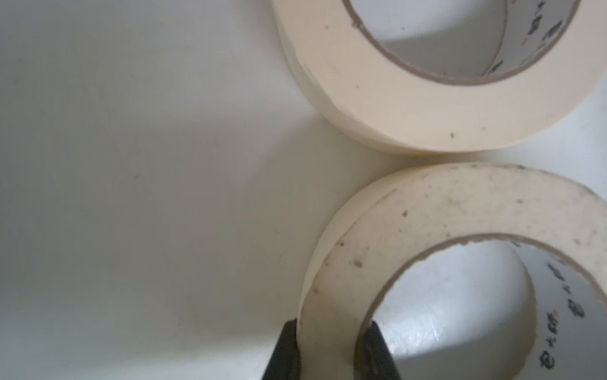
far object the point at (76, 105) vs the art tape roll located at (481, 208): the point at (76, 105)
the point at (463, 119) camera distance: 8.2 centimeters
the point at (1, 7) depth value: 11.9 centimeters
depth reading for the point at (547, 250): 7.7 centimeters
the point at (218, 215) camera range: 12.1 centimeters
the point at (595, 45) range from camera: 7.9 centimeters
